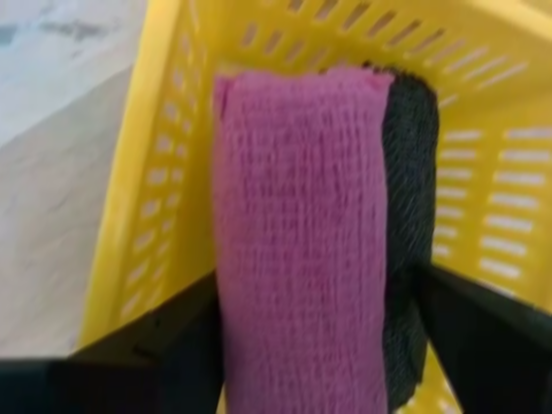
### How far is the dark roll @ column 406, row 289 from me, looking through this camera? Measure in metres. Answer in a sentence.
Seen from the camera, the dark roll @ column 406, row 289 lies at a depth of 0.099 meters.

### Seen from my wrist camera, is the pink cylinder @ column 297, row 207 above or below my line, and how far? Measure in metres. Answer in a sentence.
The gripper-frame vertical offset from the gripper line to the pink cylinder @ column 297, row 207 comes out to 0.032 meters up.

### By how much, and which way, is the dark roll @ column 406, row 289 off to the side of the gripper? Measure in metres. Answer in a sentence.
Seen from the wrist camera, the dark roll @ column 406, row 289 is offset from the fingertips by 0.020 meters right.

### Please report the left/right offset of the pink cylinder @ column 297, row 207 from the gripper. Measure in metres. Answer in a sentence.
The horizontal offset in the image from the tool tip to the pink cylinder @ column 297, row 207 is 0.009 meters left.

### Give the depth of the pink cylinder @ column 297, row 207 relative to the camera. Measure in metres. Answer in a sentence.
In camera coordinates, the pink cylinder @ column 297, row 207 has a depth of 0.069 meters.

